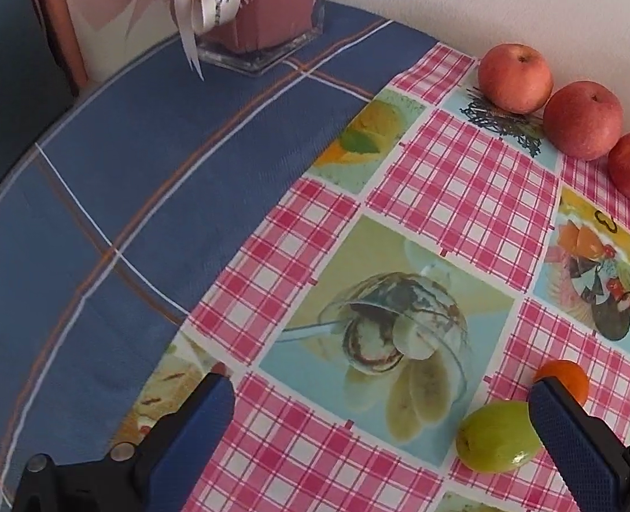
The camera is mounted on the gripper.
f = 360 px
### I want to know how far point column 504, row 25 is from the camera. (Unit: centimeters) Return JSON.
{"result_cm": 27.9}

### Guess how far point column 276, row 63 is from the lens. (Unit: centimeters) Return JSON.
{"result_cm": 30.5}

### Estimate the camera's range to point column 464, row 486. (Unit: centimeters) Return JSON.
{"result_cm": 15.0}

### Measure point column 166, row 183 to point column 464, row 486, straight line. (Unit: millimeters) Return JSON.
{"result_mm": 275}

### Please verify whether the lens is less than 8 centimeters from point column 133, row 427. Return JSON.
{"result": false}

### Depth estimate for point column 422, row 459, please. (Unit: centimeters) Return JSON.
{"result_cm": 15.9}

